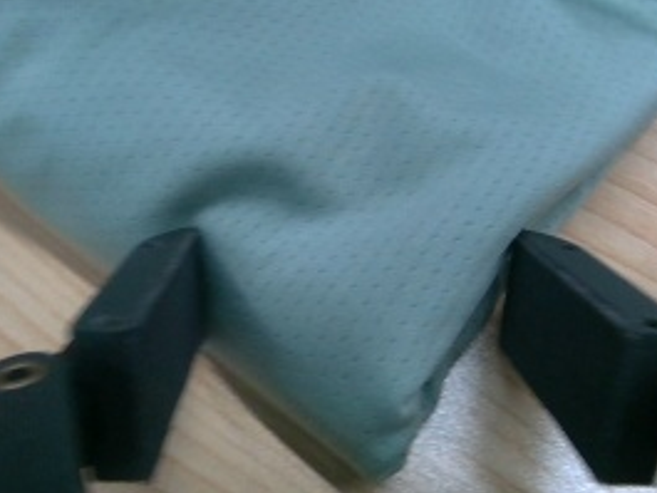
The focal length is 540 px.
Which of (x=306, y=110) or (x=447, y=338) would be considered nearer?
(x=447, y=338)

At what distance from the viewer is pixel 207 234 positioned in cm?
8.8

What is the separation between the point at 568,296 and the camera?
76 mm

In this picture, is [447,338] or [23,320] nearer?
[447,338]

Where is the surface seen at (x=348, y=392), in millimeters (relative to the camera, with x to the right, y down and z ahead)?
(3, 21, 78)

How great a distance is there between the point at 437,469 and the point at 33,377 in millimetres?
69

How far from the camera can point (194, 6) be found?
0.111m

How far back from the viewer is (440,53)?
10.2 cm

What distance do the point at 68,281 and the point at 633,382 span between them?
106 mm

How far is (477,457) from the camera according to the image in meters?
0.099

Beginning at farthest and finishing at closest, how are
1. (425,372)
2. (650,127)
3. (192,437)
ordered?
1. (650,127)
2. (192,437)
3. (425,372)

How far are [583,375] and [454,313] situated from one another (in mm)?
19

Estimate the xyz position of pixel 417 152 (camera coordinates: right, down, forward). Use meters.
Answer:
(0.015, -0.016, 0.090)

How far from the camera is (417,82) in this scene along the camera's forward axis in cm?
9.6

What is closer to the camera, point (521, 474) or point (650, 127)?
point (521, 474)

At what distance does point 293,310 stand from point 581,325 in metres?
0.040

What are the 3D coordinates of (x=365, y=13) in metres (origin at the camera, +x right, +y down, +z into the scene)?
(0.008, -0.052, 0.120)

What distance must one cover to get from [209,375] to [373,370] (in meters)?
0.039

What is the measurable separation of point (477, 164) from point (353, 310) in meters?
0.033

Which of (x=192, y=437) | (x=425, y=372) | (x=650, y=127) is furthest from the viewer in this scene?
(x=650, y=127)

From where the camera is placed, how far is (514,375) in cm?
10.5

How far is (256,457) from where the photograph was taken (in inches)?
3.89

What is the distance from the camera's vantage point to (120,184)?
92 millimetres
